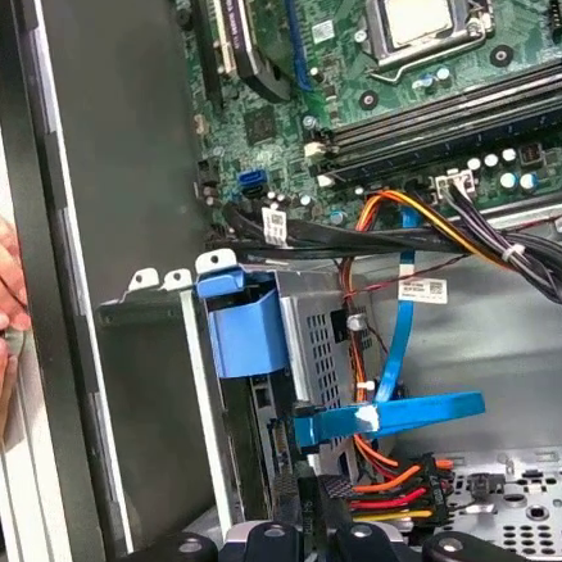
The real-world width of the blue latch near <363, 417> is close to 1.0 cm.
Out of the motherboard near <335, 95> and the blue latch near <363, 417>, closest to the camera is the blue latch.
